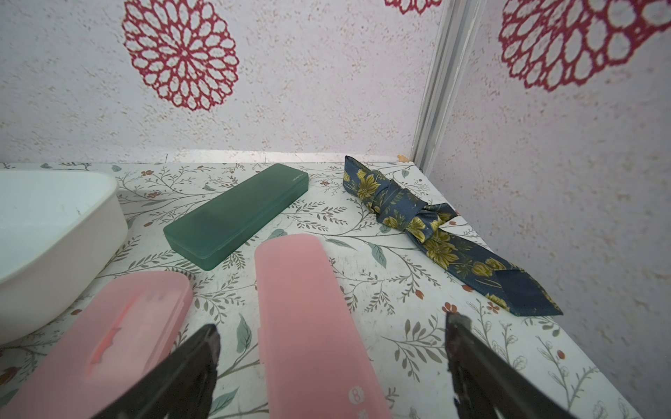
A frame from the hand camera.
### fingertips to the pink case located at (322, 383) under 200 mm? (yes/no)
yes

